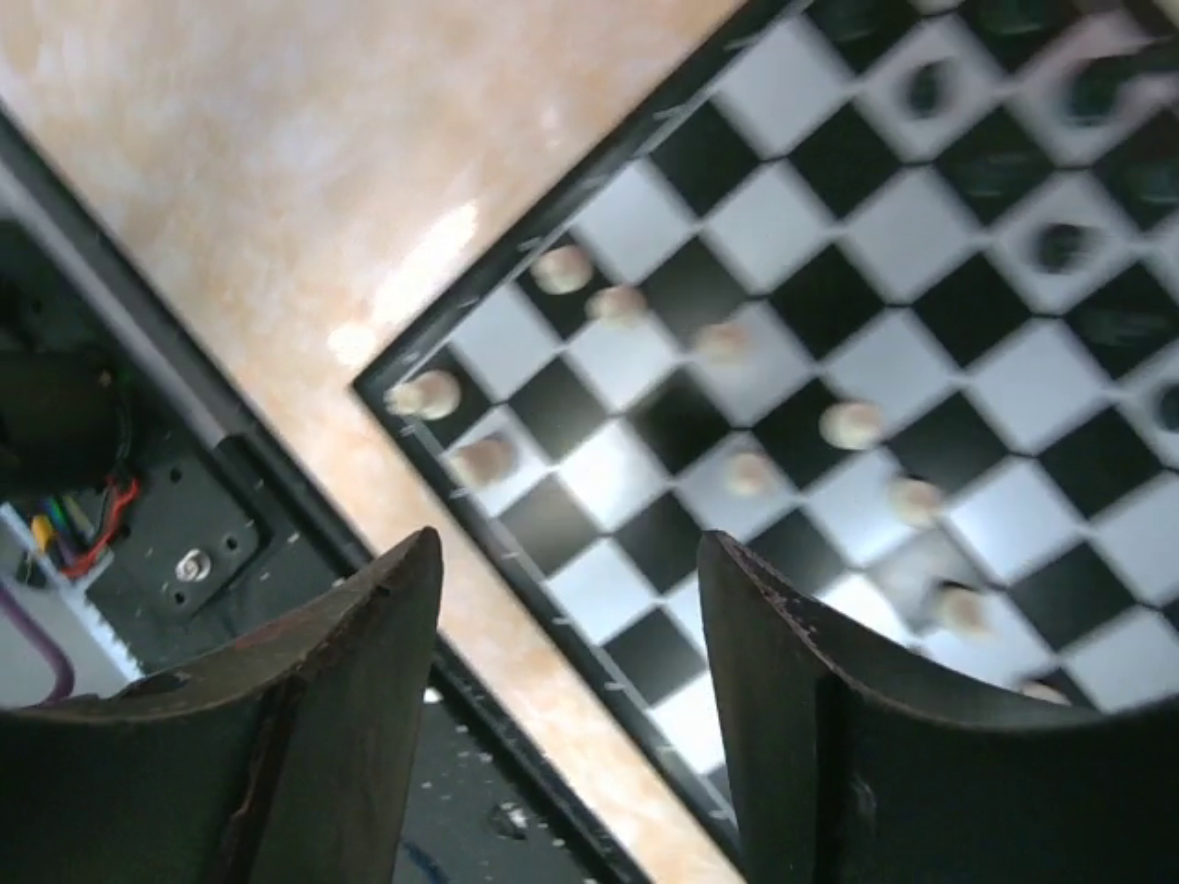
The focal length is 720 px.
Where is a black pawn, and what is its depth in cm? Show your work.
Pixel: (1062, 244)
Edges: (1034, 248), (1085, 248)
Span in the image = 1085 − 1034 = 51 px
Actual span ≈ 1.5 cm
Distance from the camera = focal length × actual span ÷ span in the image = 720 × 1.5 ÷ 51 = 21.2 cm
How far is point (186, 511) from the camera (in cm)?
32.2
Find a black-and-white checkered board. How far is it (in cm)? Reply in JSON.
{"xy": [853, 207], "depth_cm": 23.5}
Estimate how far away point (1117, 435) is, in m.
0.23
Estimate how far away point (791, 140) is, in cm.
23.7
